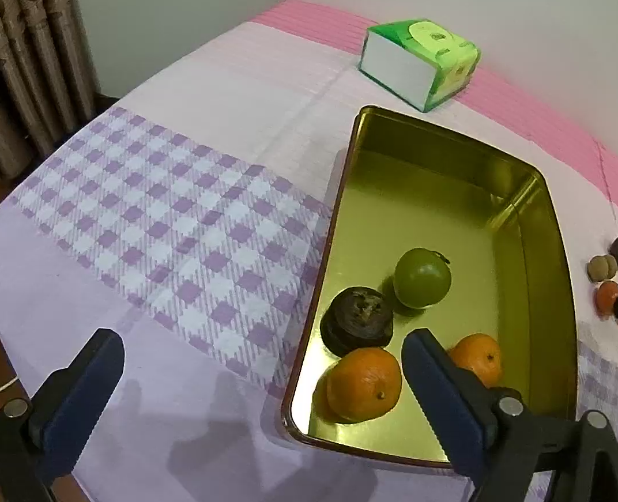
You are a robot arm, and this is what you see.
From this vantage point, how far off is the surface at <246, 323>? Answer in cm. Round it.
20 centimeters
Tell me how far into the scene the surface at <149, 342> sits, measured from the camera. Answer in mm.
188 millimeters
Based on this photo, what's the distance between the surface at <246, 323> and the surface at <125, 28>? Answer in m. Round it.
0.87 meters
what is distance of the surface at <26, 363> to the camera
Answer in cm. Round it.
16 centimeters
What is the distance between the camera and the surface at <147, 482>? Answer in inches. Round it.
6 inches
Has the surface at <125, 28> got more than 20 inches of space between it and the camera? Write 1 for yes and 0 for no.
1
